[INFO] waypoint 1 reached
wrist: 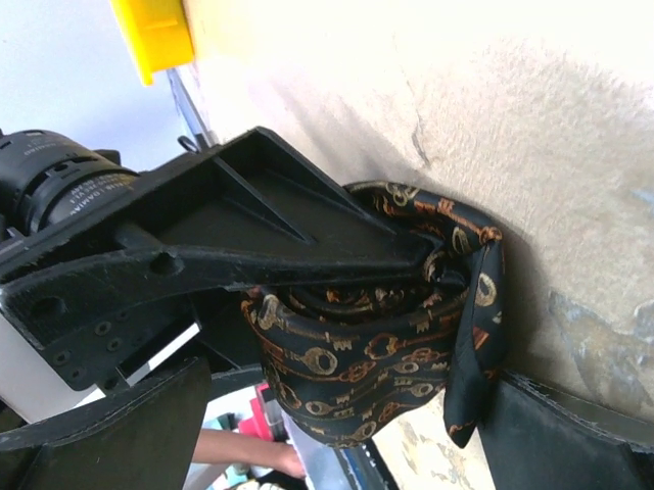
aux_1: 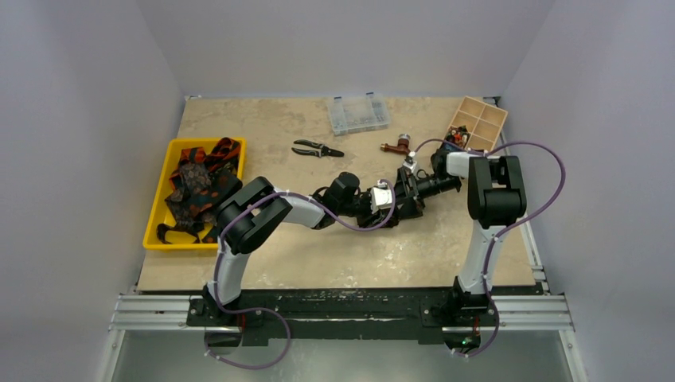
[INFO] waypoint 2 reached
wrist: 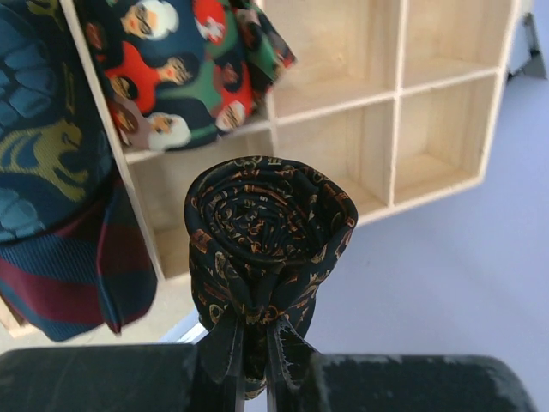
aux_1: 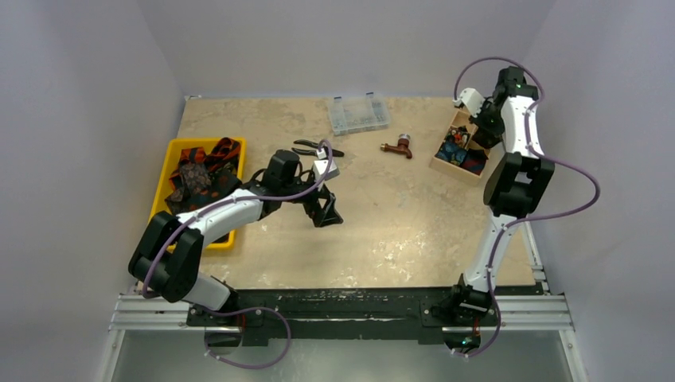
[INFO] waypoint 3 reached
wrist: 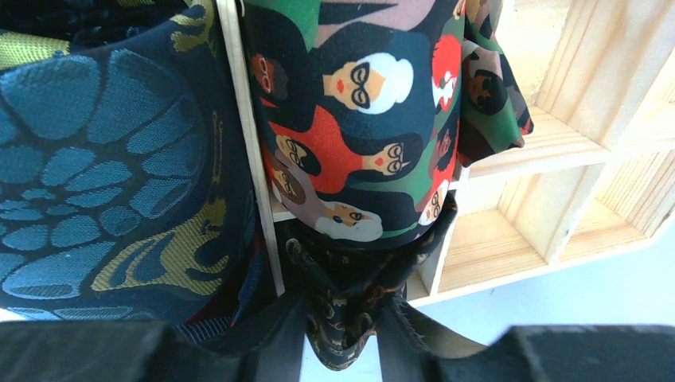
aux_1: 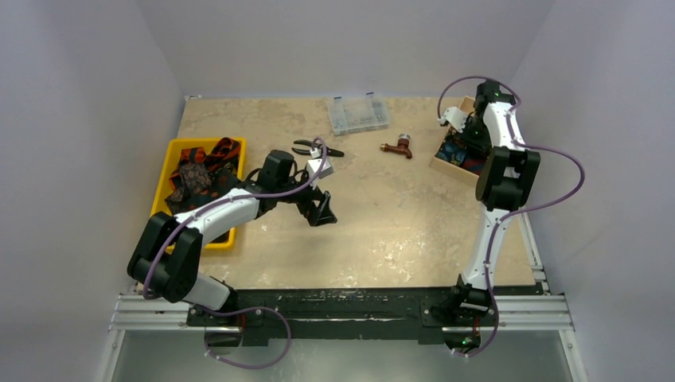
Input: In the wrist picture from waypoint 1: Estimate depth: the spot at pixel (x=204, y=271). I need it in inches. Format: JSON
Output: {"estimate_in": 5.2}
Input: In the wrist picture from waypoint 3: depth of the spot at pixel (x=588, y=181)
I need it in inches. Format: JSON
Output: {"estimate_in": 6.5}
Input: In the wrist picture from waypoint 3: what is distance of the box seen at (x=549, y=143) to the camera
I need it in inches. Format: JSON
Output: {"estimate_in": 6.2}
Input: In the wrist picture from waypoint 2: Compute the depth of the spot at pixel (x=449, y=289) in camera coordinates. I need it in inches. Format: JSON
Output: {"estimate_in": 10.2}
